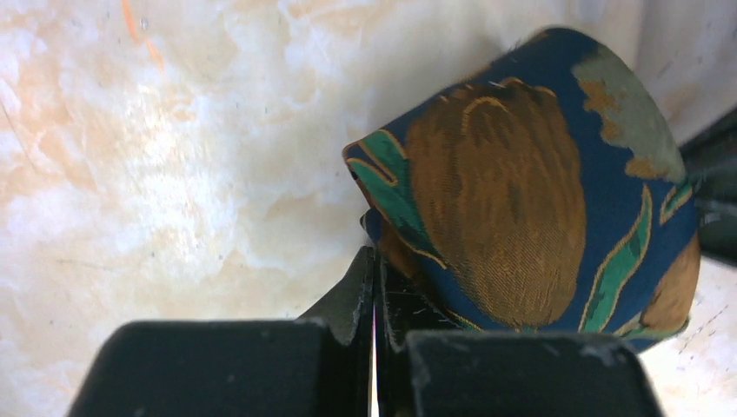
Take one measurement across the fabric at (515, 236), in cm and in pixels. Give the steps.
True size ≈ 7.8 cm
Opposite edges: (423, 291), (675, 143)
Size in the image = √((675 − 423)² + (291 − 143)²) = 292 px
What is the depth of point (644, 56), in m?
0.137
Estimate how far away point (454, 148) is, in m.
0.088
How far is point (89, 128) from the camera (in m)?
0.126
